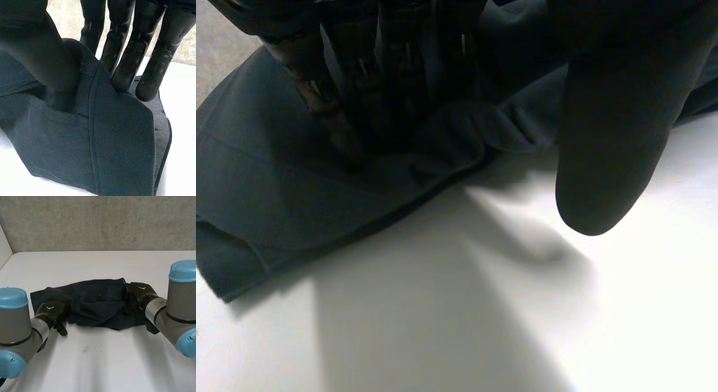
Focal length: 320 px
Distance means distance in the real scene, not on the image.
> What's the distance between the spot at pixel x=215, y=80 and the spot at pixel x=223, y=64? Use a full sentence.
In the real scene, the spot at pixel x=215, y=80 and the spot at pixel x=223, y=64 are separated by 3.0 cm, point to point.
> Checking: how far is the spot at pixel x=216, y=75 from the spot at pixel x=216, y=64? Use a full sentence.
The estimated distance from the spot at pixel x=216, y=64 to the spot at pixel x=216, y=75 is 1.8 cm.
> how about the spot at pixel x=216, y=75, is it farther than 39 cm from the camera
Reply YES or NO.
YES.
> Quick one: depth of the spot at pixel x=215, y=80? Use a full sentence.
Looking through the camera, the spot at pixel x=215, y=80 is about 54.2 cm away.
> Find the distance between the spot at pixel x=223, y=64 and the camera. Use a full sentence.
The spot at pixel x=223, y=64 lies at roughly 53.8 cm from the camera.
> What depth does the camera see the spot at pixel x=216, y=64 at? Use a full sentence.
The image puts the spot at pixel x=216, y=64 at a depth of 53.4 cm.
